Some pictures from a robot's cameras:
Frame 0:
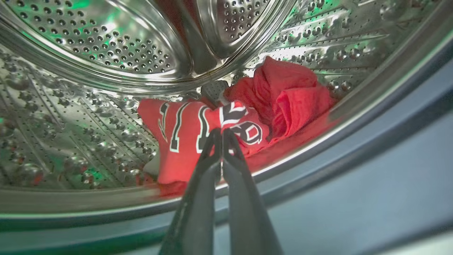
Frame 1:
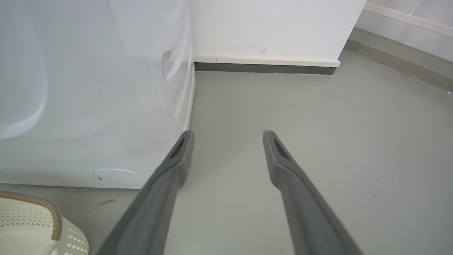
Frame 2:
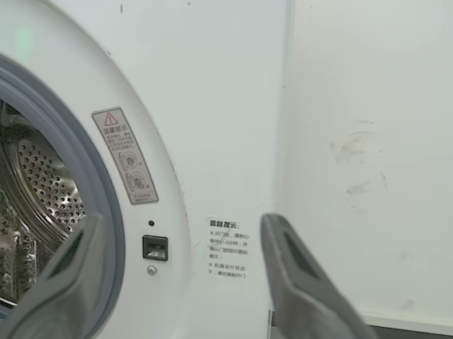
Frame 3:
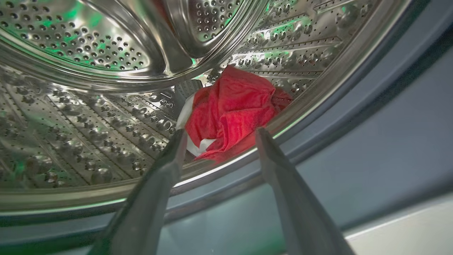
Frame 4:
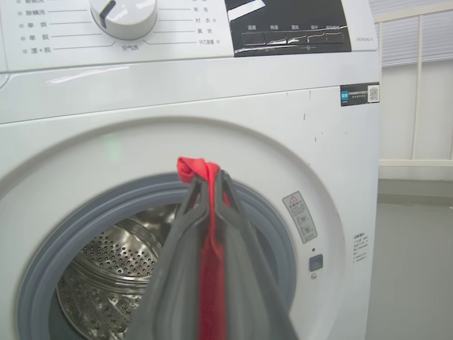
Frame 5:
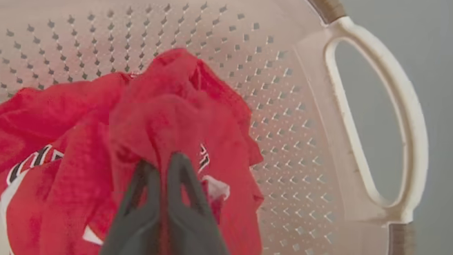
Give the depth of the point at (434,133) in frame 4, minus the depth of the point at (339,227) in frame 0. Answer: 143.3 cm.
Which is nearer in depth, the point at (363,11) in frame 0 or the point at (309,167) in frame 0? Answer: The point at (309,167) in frame 0.
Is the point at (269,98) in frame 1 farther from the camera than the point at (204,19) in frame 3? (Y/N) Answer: Y.
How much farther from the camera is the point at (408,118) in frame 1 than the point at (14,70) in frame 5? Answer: 46.3 cm.
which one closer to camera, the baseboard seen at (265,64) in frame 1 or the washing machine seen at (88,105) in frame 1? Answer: The washing machine.
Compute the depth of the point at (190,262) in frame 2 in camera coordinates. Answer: 31.2 cm.
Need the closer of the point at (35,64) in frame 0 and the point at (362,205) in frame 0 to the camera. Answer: The point at (362,205) in frame 0.
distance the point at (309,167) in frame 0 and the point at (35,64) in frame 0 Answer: 41.1 cm.
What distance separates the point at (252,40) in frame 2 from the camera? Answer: 26.3 cm.
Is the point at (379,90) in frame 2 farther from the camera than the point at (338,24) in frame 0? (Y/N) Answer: Y.
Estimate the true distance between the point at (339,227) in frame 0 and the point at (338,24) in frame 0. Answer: 25.7 cm.
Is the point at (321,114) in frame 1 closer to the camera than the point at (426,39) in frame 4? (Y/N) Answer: Y.
